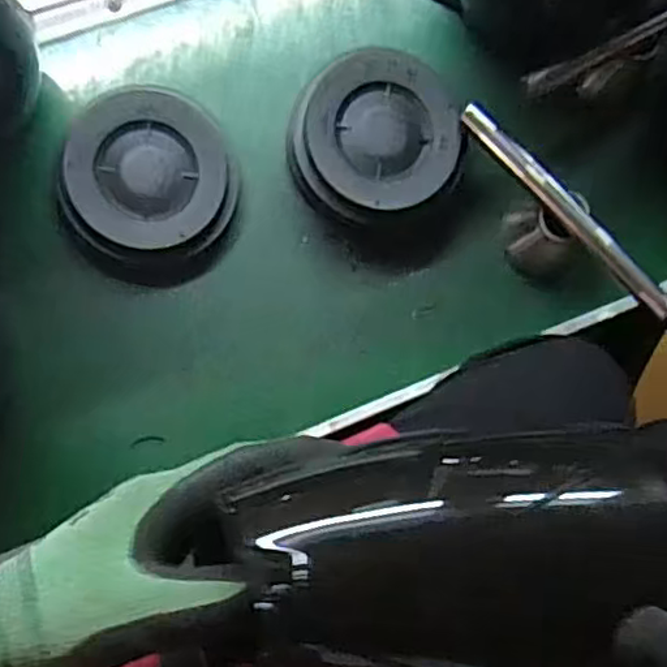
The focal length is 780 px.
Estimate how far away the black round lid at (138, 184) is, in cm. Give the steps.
Edge pixels: (148, 87), (148, 283)
Actual size ~ 13.8 cm
Size in pixels = 283 - 87 = 196 px
Depth = focal length * actual size / size in pixels = 780 * 13.8 / 196 = 54.9 cm
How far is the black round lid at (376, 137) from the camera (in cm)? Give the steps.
Edge pixels: (287, 136), (465, 136)
Actual size ~ 12.8 cm
Size in pixels = 465 - 287 = 178 px
Depth = focal length * actual size / size in pixels = 780 * 12.8 / 178 = 56.1 cm
